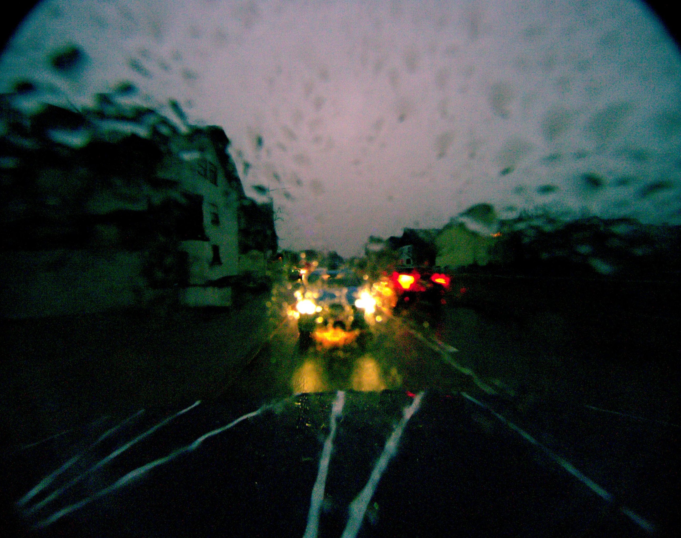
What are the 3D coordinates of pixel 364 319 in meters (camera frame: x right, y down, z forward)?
(0.52, 1.07, 5.39)

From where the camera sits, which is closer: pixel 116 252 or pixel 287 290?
pixel 116 252

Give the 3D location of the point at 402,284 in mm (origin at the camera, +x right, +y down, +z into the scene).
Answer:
(2012, 410, 7956)

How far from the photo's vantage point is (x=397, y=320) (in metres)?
7.45

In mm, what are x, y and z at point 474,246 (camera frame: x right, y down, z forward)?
(20217, -3924, 36549)

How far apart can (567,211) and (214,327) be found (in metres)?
37.0

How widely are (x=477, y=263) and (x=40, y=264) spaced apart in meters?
42.8

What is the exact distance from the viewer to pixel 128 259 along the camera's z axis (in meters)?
7.91

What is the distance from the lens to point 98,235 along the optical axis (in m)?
8.17

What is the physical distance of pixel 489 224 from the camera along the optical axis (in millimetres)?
36791

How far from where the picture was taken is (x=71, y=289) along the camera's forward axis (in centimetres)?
775

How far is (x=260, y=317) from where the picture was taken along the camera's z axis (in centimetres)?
841

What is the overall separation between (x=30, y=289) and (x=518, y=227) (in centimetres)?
4368

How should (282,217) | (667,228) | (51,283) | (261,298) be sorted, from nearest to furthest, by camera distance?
(51,283) < (261,298) < (282,217) < (667,228)

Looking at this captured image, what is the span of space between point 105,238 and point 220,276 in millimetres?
9637

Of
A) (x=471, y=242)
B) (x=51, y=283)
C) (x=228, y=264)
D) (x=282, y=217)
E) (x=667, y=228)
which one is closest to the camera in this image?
(x=51, y=283)

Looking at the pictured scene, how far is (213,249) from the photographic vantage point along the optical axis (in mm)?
16633

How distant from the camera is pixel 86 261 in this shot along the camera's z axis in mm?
7778

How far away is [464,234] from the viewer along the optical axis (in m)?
38.5

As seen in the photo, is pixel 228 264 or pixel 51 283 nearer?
pixel 51 283

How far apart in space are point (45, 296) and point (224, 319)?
18.4ft

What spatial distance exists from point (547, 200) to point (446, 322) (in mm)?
31586

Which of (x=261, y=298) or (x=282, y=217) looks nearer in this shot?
(x=261, y=298)
